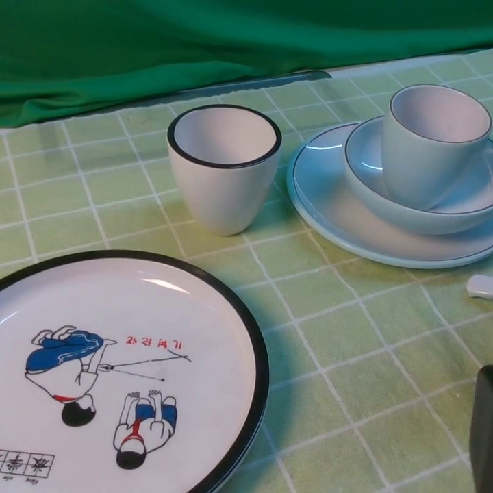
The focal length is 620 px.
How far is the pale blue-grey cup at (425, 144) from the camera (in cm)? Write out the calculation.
True span: about 6.3 cm
Opposite edges: (381, 127), (467, 161)
Span in the image = sqrt((467 - 381)^2 + (161 - 127)^2) = 92 px
Distance = focal length * true span / span in the image = 620 * 6.3 / 92 = 42.5 cm
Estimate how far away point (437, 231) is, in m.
0.439
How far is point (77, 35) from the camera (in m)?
0.524
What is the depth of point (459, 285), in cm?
43.9
